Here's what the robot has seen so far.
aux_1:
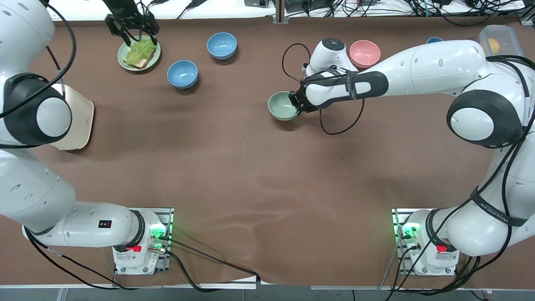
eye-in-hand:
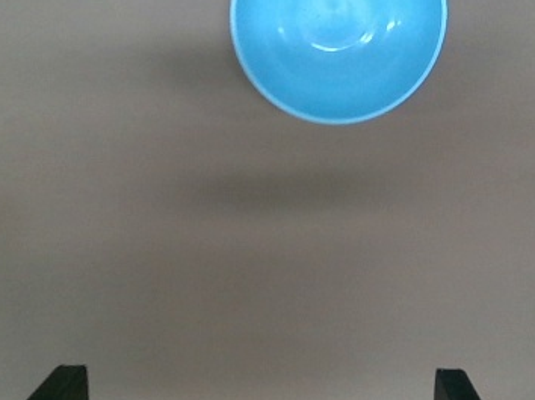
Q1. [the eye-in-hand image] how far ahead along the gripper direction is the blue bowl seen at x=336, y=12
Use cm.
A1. about 25.1 cm

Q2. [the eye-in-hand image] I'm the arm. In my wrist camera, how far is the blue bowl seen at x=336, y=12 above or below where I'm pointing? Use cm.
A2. 14.2 cm up

